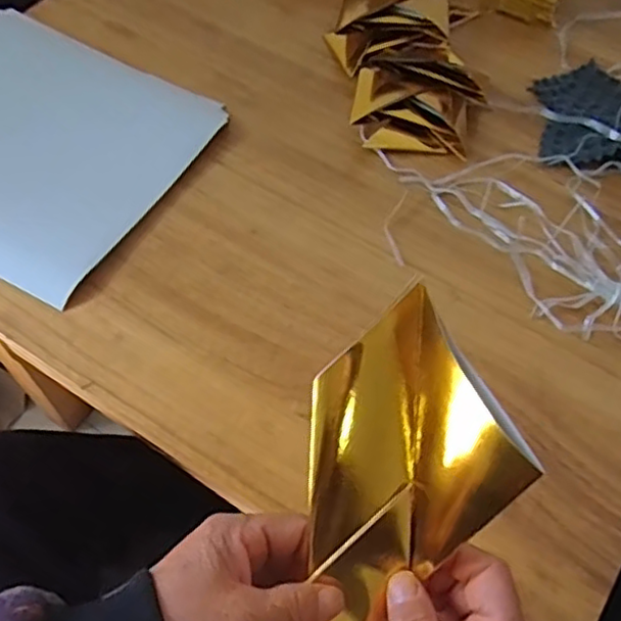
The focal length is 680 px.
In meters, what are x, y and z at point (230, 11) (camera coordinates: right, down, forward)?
(-0.075, -0.283, 0.668)

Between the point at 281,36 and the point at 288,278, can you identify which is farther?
the point at 281,36

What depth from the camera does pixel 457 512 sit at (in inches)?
11.95

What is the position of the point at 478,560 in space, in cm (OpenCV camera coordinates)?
(7.7, 11.5, 30.1)

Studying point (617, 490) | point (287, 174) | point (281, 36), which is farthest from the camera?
point (281, 36)

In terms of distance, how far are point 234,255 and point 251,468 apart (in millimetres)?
171

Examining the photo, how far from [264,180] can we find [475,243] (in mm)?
178

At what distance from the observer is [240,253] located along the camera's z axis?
0.523 m

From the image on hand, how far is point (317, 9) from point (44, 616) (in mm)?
624

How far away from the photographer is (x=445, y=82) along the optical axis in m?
0.586

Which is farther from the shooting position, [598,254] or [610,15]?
[610,15]

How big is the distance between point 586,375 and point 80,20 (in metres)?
0.548

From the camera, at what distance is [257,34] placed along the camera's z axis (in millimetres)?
652

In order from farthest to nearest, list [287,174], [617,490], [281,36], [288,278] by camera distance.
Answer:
1. [281,36]
2. [287,174]
3. [288,278]
4. [617,490]

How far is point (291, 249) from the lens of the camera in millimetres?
526

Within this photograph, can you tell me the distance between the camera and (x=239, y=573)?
0.304m

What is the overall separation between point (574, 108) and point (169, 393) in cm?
42.6

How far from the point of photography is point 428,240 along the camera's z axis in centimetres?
52.8

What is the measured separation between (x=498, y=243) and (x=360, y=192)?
0.390 ft

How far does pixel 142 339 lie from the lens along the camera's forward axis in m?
0.478

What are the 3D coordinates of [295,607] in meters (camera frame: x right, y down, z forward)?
(-0.007, 0.133, 0.295)

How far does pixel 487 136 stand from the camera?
58.8 cm

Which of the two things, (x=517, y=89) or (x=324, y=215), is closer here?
(x=324, y=215)
